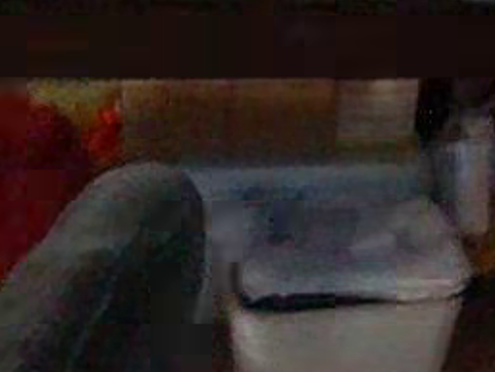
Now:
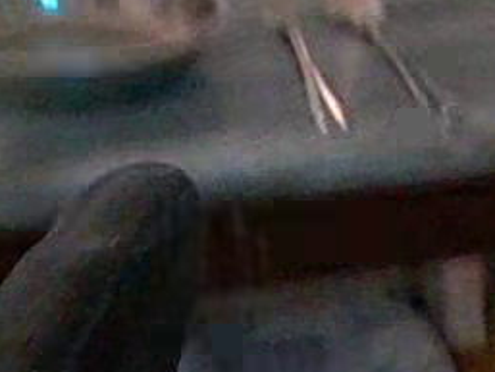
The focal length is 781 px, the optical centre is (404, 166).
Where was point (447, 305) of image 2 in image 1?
[459, 199]
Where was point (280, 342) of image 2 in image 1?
[322, 211]
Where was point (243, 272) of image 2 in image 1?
[302, 49]
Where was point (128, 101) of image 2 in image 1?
out of view
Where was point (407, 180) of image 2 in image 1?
out of view
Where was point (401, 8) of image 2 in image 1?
out of view
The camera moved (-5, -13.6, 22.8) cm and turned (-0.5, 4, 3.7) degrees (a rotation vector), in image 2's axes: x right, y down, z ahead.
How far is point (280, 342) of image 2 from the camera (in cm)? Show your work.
Same point in image 1: (322, 211)
Lens distortion: small
Without the rotation = (322, 211) rotated by (0.5, -4, -3.7) degrees = (269, 212)
Shift in y = 212 − 342 = -130 px
Pixels from centre = 212 − 166 = 46 px
Depth = (focal length × move down − pixels from centre × move ahead) / shift = (781 × (-13.6) − 46 × 22.8) / (-130) = (-10621.6 − 1048.8) / (-130) = -11670.4 / (-130) = 89.8 cm
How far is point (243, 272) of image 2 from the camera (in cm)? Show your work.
Same point in image 1: (302, 49)
Lens distortion: small
Without the rotation = (302, 49) rotated by (0.5, -4, -3.7) degrees = (238, 49)
Shift in y = 49 − 272 = -223 px
Pixels from centre = 49 − 166 = -117 px
Depth = (focal length × move down − pixels from centre × move ahead) / shift = (781 × (-13.6) − (-117) × 22.8) / (-223) = (-10621.6 − (-2667.6)) / (-223) = -7954 / (-223) = 35.7 cm
